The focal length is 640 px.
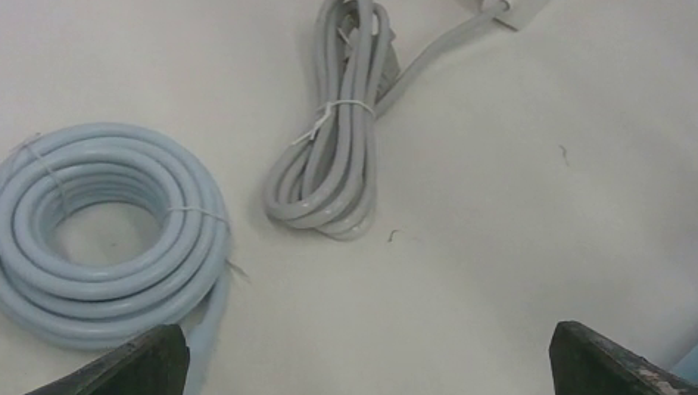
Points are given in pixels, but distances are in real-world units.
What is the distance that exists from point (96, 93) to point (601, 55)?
346 millimetres

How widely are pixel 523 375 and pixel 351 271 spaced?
99mm

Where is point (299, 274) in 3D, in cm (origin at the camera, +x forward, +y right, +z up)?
(31.6, -2.4, -3.9)

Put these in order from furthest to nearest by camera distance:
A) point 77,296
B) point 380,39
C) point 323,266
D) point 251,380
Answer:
point 380,39 > point 323,266 > point 251,380 > point 77,296

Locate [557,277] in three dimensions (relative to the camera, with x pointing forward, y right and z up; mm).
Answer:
(338, 113, -44)

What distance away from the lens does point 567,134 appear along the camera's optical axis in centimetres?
41.1

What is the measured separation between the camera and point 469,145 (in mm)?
390

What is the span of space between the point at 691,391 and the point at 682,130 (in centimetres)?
38.7

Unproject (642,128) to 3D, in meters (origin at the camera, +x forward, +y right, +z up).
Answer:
(0.427, 0.199, 0.046)

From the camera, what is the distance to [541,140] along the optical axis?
405mm

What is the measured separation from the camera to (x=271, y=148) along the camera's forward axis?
14.35 inches

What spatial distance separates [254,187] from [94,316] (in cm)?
11.5

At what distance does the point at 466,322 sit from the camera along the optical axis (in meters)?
0.312

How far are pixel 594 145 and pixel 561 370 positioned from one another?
0.305m

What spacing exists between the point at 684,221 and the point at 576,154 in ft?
0.252

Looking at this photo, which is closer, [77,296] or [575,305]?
[77,296]

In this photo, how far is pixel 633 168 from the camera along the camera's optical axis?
401 millimetres

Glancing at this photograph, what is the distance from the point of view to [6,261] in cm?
25.7

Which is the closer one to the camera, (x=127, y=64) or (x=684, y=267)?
(x=684, y=267)

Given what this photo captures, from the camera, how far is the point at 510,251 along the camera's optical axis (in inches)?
13.57

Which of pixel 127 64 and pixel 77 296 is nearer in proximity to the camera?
pixel 77 296

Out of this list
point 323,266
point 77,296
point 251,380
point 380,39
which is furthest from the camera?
point 380,39

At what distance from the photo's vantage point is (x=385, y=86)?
385 millimetres
